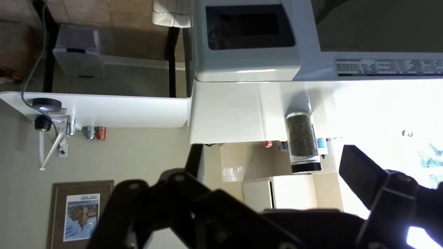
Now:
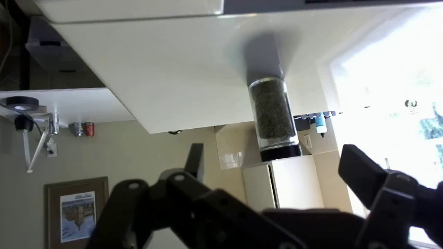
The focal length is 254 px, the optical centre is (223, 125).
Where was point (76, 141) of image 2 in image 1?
[87, 143]
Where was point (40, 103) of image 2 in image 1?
[62, 106]
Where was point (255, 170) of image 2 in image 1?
[255, 185]
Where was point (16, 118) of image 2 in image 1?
[36, 118]
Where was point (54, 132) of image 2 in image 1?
[70, 133]
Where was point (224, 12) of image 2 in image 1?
[292, 80]
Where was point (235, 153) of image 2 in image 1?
[235, 168]
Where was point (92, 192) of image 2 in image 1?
[98, 194]
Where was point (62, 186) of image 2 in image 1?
[70, 186]
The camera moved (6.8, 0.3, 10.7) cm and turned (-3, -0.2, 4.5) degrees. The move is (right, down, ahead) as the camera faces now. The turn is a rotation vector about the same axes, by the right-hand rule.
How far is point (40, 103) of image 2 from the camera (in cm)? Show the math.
In image 1: (62, 106)
Lens distortion: small
With the camera's turn undone = (62, 106) rotated by (3, 0.2, -4.5) degrees = (61, 105)
Shift in x = 61 - 40 = 21 px
Pixels from centre = 61 - 223 = -162 px
Depth = (focal length × move right - pixels from centre × move ahead) / shift = (254 × 6.8 - (-162) × 10.7) / 21 = (1727.2 - (-1733.4)) / 21 = 3460.6 / 21 = 164.8 cm
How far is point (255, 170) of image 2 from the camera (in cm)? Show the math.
In image 1: (255, 185)
Lens distortion: small
With the camera's turn undone = (255, 185) rotated by (3, 0.2, -4.5) degrees = (260, 168)
Shift in x = 260 - 255 = 5 px, too small to triangulate
Estimated depth ≈ 228.1 cm
